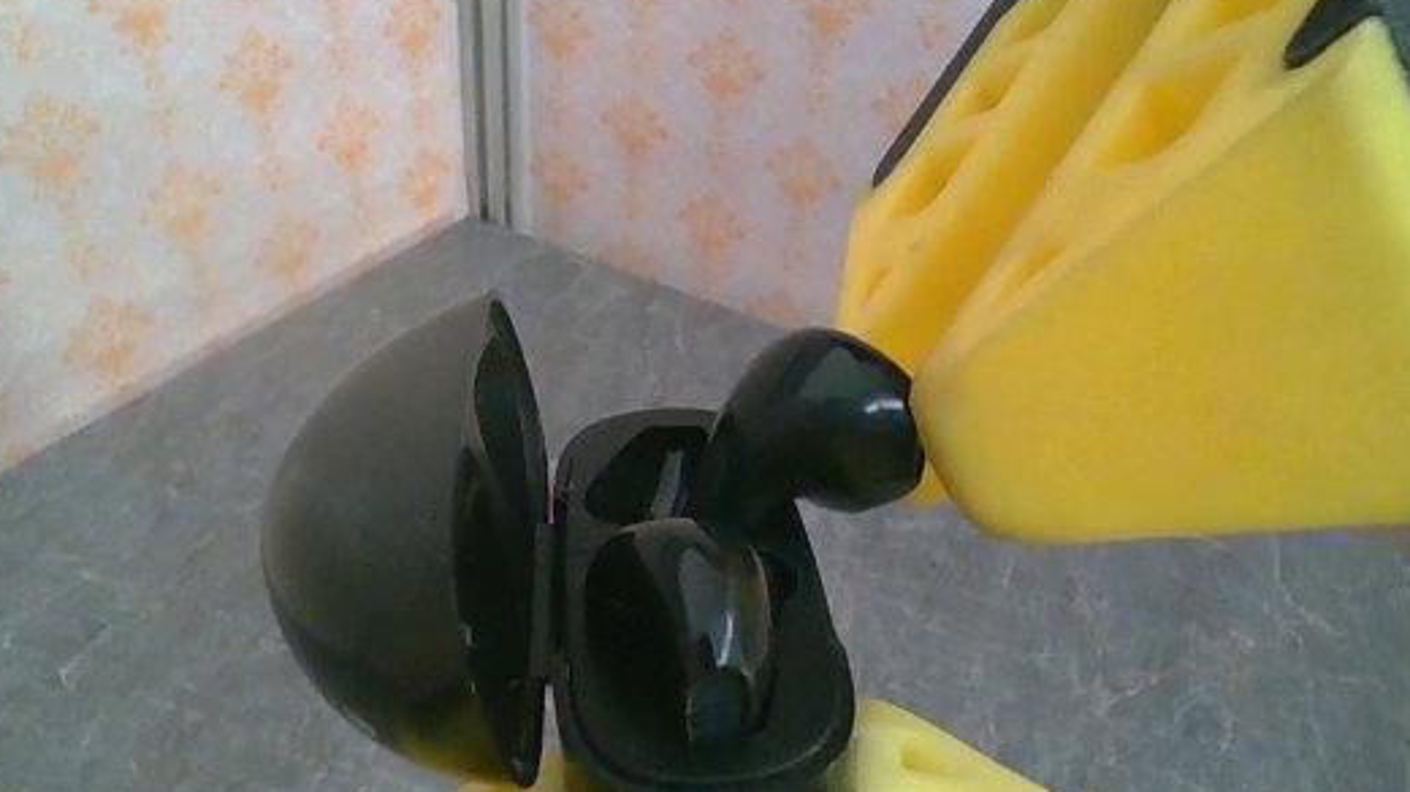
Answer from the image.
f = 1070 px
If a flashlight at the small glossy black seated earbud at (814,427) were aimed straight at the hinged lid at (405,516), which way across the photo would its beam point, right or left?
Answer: left
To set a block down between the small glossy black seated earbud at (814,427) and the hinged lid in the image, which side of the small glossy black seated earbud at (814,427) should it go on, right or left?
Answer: left
